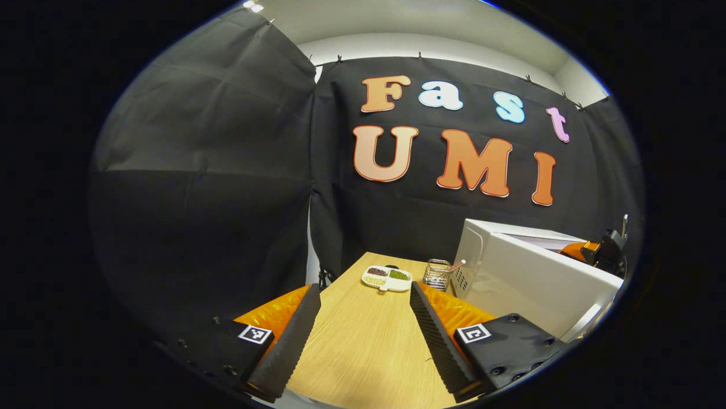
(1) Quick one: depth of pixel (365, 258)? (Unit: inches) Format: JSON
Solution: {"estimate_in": 30.7}
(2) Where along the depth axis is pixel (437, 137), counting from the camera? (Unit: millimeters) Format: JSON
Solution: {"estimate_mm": 796}
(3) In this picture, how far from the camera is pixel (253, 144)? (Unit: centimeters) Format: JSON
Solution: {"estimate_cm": 62.6}
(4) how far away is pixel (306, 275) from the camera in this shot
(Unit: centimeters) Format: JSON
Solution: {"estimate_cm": 105.8}
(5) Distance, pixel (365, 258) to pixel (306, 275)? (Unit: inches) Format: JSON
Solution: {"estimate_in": 20.4}
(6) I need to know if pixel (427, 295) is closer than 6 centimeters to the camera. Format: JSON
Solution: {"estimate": false}
